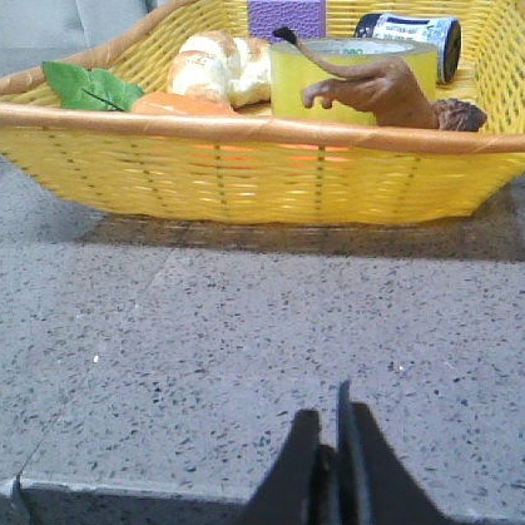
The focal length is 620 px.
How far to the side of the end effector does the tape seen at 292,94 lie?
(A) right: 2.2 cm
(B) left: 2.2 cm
B
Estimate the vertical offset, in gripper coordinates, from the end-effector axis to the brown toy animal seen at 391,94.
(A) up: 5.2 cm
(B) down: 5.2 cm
A
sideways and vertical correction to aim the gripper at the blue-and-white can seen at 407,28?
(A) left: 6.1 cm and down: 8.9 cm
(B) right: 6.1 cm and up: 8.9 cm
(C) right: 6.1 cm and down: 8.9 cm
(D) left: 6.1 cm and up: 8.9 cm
B
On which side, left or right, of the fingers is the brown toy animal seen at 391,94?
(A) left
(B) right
B
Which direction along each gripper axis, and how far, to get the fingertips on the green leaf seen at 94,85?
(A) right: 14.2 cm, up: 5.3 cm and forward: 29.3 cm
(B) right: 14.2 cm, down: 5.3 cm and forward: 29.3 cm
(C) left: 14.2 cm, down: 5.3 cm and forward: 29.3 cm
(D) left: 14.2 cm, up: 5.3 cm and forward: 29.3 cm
D
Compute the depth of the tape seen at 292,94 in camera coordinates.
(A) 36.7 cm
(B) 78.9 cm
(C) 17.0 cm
A
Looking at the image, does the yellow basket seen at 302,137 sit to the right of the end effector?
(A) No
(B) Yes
A
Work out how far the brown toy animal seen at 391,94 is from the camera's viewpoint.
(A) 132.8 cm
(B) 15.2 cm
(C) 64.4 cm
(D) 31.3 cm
D
